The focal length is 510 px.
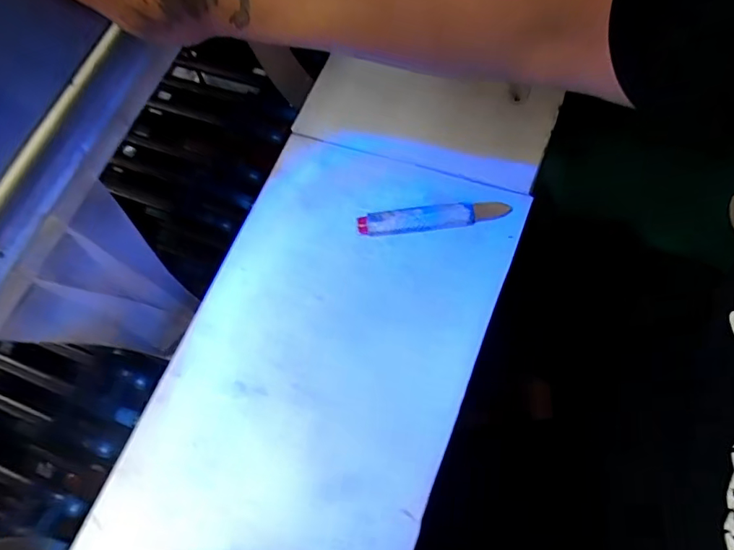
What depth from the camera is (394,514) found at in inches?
18.28

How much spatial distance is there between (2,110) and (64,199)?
0.067 m

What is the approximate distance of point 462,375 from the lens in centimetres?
50.2

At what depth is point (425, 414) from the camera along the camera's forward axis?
0.495m

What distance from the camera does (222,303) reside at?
55.7 cm

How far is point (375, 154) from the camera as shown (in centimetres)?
59.7

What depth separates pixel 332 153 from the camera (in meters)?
0.607

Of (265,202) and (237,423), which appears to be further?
(265,202)

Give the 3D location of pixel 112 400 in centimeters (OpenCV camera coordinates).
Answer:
(-27.7, 13.7, 58.9)

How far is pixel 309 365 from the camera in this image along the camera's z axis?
1.716 ft

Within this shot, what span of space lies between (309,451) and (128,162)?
0.459m

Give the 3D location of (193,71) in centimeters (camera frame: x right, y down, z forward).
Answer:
(-24.0, -28.5, 73.9)

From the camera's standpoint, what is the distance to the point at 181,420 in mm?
526

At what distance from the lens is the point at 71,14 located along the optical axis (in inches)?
13.71

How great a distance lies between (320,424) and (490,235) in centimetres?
26.1

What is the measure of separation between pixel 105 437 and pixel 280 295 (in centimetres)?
24.7

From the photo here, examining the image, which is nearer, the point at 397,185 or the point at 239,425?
the point at 239,425

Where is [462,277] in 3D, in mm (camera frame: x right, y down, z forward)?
(102, 3, 539)

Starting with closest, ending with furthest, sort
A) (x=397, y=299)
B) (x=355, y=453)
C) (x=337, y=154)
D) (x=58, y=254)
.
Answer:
1. (x=58, y=254)
2. (x=355, y=453)
3. (x=397, y=299)
4. (x=337, y=154)

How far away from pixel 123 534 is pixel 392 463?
0.860 ft

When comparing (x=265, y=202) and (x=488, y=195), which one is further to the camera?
(x=265, y=202)

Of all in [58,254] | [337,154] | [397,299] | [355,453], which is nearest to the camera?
[58,254]

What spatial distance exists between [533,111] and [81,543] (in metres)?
0.644
